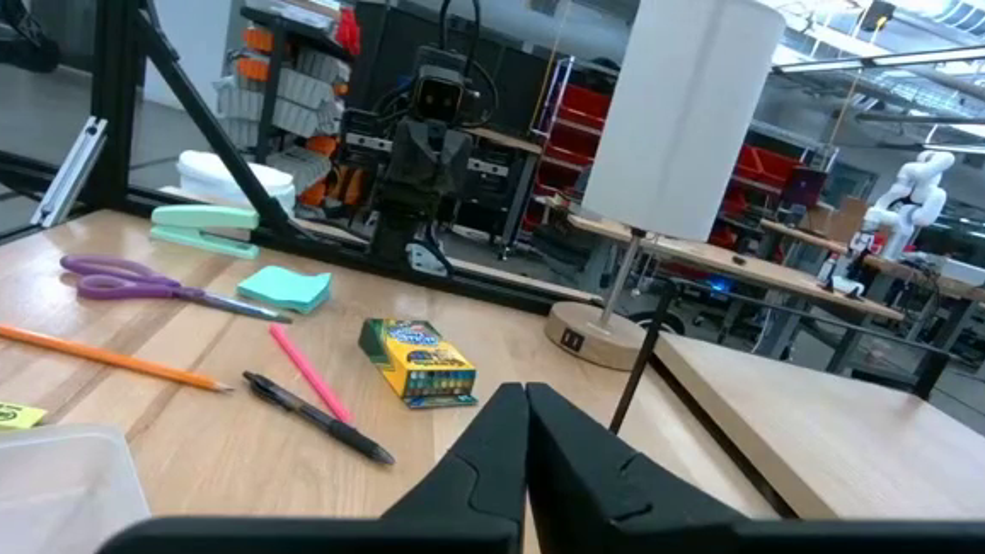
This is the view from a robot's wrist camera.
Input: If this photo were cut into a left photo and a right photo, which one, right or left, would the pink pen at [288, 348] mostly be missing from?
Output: right
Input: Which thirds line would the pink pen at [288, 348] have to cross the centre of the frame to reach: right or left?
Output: right
